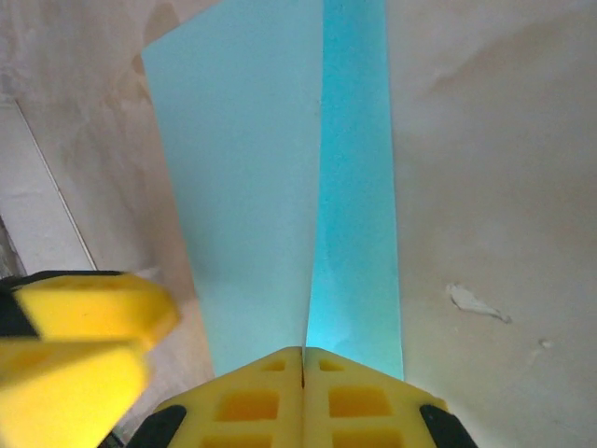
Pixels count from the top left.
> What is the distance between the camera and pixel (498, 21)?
approx. 6.0 centimetres
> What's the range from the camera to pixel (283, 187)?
approx. 10.7 centimetres
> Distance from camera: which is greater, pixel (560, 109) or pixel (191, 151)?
pixel (191, 151)
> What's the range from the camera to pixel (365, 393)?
approx. 7.1 centimetres
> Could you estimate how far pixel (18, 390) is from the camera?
approx. 8.8 centimetres
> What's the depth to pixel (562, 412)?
approx. 7.0 centimetres
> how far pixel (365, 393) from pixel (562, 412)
approx. 3.9 centimetres
